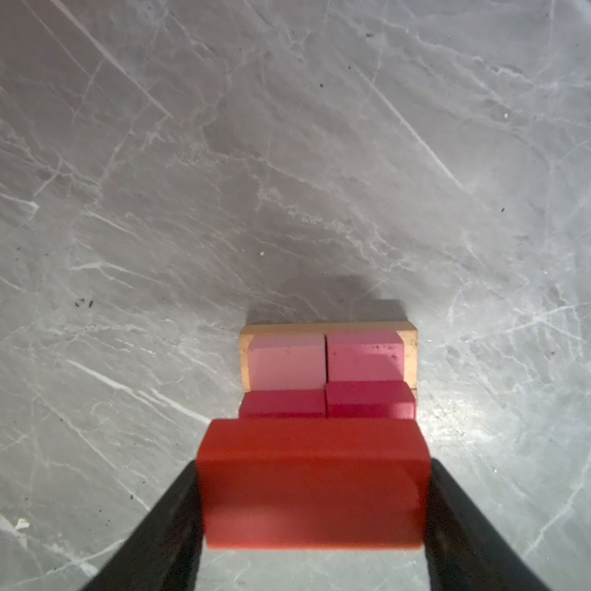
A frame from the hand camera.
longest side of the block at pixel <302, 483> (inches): 2.3
